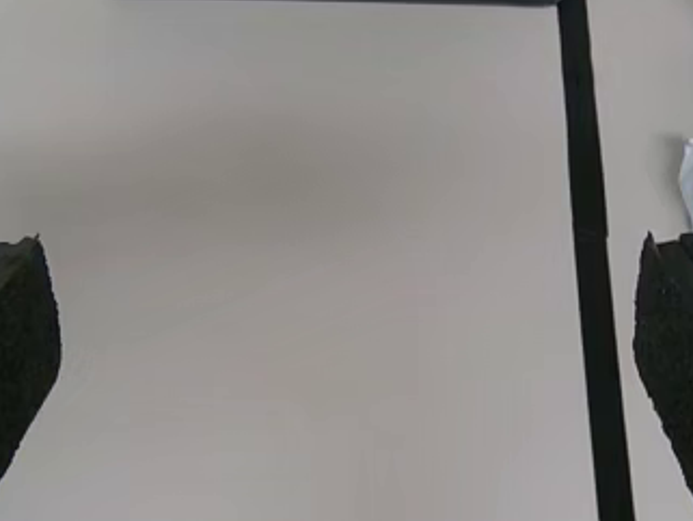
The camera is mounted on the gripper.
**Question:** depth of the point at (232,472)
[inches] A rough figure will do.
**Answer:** 17

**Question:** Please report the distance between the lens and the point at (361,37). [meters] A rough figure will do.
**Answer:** 0.53

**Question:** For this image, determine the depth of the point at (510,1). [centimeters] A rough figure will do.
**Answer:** 53

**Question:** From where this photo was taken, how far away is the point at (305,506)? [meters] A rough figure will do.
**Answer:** 0.42

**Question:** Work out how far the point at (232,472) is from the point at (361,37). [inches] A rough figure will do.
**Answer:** 11

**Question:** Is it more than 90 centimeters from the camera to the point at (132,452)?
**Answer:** no

